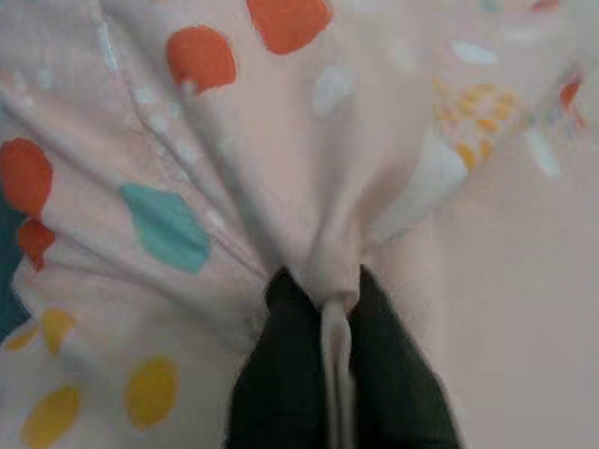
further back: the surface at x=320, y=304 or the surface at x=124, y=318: the surface at x=124, y=318
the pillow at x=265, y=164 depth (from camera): 3.7 in
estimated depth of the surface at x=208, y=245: 4.0 in
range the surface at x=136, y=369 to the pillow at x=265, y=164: 2.1 in
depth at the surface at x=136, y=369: 4.0 in
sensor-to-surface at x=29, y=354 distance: 4.4 in
